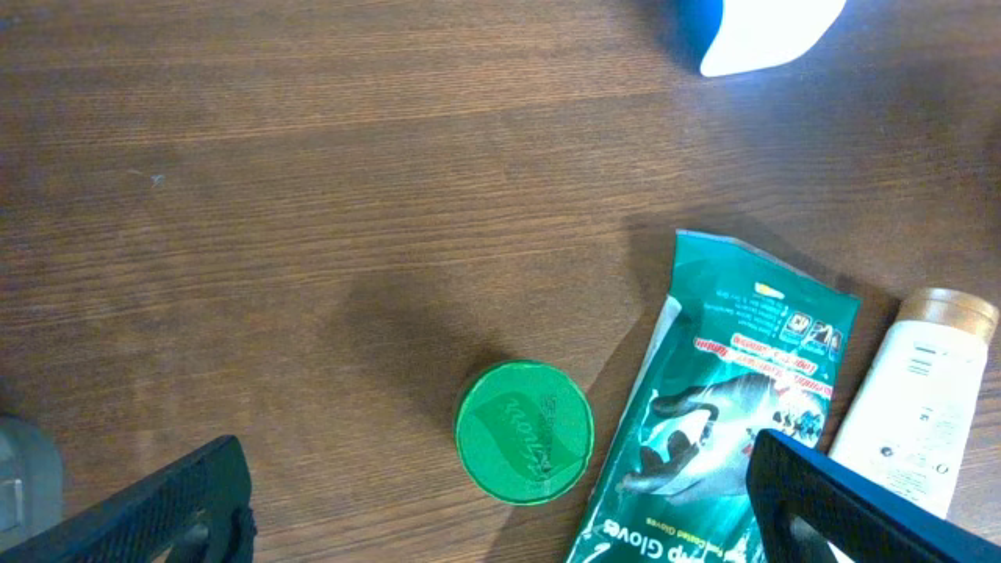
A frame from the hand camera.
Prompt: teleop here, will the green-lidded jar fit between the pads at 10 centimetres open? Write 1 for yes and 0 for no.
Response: 1

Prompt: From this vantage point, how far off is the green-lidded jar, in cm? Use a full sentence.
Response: In this image, the depth of the green-lidded jar is roughly 24.3 centimetres.

